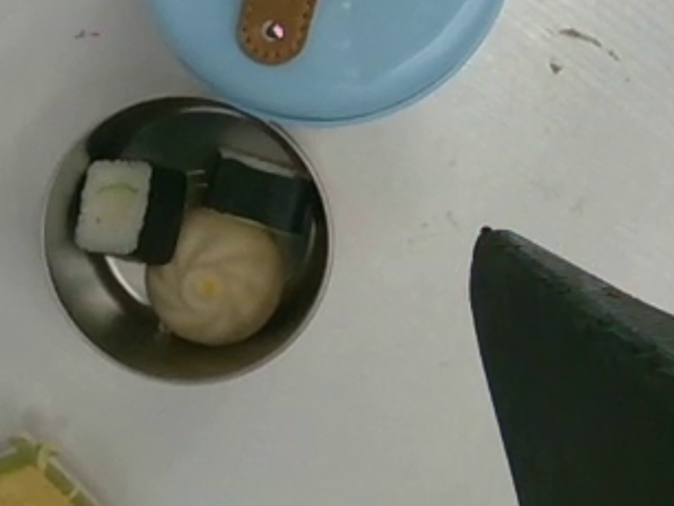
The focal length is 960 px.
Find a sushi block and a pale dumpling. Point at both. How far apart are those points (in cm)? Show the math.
Sushi block: pixel (131, 202), depth ≈ 39.5 cm
Pale dumpling: pixel (217, 290), depth ≈ 39.4 cm
Gap in the image plane ≈ 5.1 cm
Depth gap = 39.5 - 39.4 = 0.1 cm
Straight-line distance = √(gap in the image plane² + depth gap²) = √(5.1² + 0.1²) = 5.1 cm
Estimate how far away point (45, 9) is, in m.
0.439
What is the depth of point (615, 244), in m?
0.407
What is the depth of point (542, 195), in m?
0.410
